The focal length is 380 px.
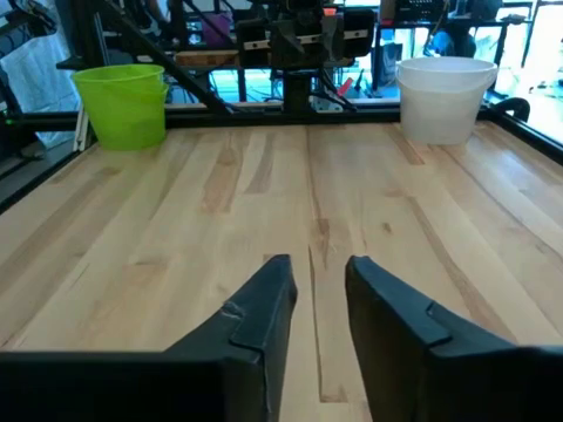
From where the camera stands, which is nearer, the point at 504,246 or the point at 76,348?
the point at 76,348

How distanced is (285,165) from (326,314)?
30.6 cm

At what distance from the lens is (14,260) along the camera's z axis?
0.384m

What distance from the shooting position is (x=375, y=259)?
1.186ft

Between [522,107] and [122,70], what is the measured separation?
2.448 feet

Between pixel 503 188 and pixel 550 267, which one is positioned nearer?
pixel 550 267

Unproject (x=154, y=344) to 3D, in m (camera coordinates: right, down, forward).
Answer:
(-0.096, 0.101, 0.288)

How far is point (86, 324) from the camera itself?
1.008 feet

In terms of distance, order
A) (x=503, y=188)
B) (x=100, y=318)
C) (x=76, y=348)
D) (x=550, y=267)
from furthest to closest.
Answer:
1. (x=503, y=188)
2. (x=550, y=267)
3. (x=100, y=318)
4. (x=76, y=348)

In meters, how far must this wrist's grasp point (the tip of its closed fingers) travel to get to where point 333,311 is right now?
0.210

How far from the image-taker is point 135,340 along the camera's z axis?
29.0 centimetres

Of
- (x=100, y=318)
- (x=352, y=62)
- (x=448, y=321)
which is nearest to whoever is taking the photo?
(x=448, y=321)

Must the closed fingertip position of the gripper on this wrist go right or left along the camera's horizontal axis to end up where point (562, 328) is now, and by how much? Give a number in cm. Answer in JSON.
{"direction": "right", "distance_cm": 19.9}

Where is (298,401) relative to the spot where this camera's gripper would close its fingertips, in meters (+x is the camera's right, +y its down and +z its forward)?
(-0.002, 0.104, 0.134)

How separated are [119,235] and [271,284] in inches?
15.00

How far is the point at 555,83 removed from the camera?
3.678 meters

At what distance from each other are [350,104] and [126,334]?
0.604 m

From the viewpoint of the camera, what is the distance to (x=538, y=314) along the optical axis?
29.2 cm

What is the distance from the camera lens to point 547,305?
30.0cm

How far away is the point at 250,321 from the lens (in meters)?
0.066

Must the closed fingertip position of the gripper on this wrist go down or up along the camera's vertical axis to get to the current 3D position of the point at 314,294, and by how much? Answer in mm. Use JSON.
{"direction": "down", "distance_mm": 53}

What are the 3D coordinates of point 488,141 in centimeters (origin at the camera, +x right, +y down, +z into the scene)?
(34.9, -11.7, 63.0)

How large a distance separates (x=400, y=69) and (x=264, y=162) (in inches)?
10.70

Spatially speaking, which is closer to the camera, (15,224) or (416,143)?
(15,224)

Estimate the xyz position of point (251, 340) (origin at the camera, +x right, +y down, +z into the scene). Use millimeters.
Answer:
(-5, 20, 60)

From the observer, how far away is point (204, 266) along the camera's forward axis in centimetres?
36.4

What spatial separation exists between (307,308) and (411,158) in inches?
13.96
